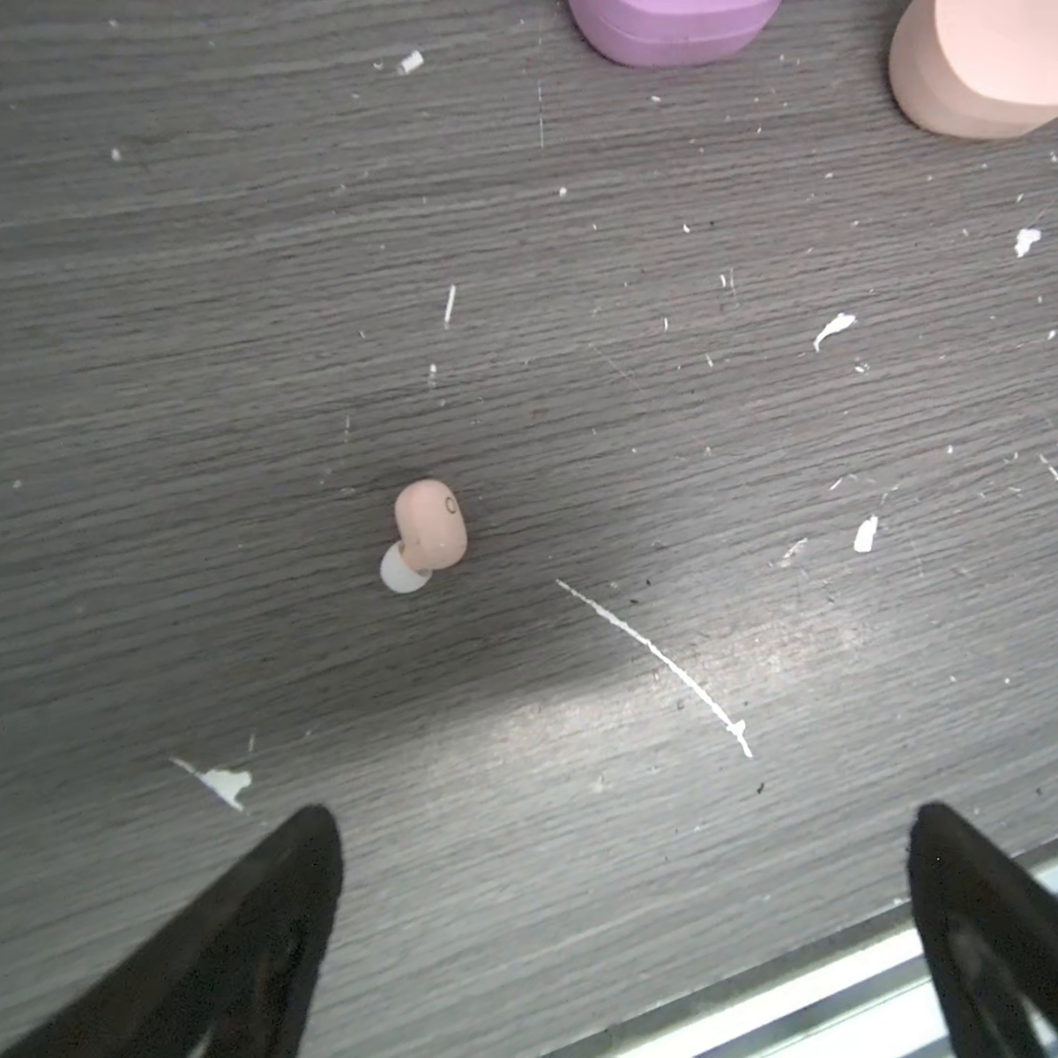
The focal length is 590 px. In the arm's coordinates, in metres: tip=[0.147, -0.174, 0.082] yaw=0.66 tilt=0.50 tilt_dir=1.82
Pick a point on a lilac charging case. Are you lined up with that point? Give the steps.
Lilac charging case: pixel (674, 34)
Going straight down, the gripper lands at: (553, 693)
Error right in the image ≈ 0.028 m
Error up in the image ≈ 0.160 m
Image right, in the arm's axes = (cos(yaw), sin(yaw)) = (cos(0.66), sin(0.66)) = (0.790, 0.613)
Image up, in the arm's axes = (-sin(yaw), cos(yaw)) = (-0.613, 0.790)
Move = error right × image right + error up × image up = 0.028 × (0.790, 0.613) + 0.160 × (-0.613, 0.790) = (-0.076, 0.144) m
Goal = tip + move = (0.147, -0.174) + (-0.076, 0.144) = (0.071, -0.030) m
Length of the move = √((-0.076)² + 0.144²) = 0.163 m
Lined up (within 0.02 m)? 0.163 ≥ 0.02, so no
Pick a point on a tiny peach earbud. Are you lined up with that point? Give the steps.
Tiny peach earbud: pixel (428, 548)
Going straight down, the gripper lands at: (553, 693)
Error right in the image ≈ -0.032 m
Error up in the image ≈ 0.040 m
Image right, in the arm's axes = (cos(yaw), sin(yaw)) = (cos(0.66), sin(0.66)) = (0.790, 0.613)
Image up, in the arm's axes = (-sin(yaw), cos(yaw)) = (-0.613, 0.790)
Move = error right × image right + error up × image up = -0.032 × (0.790, 0.613) + 0.040 × (-0.613, 0.790) = (-0.050, 0.012) m
Goal = tip + move = (0.147, -0.174) + (-0.050, 0.012) = (0.097, -0.162) m
Length of the move = √((-0.050)² + 0.012²) = 0.051 m
Lined up (within 0.02 m)? 0.051 ≥ 0.02, so no
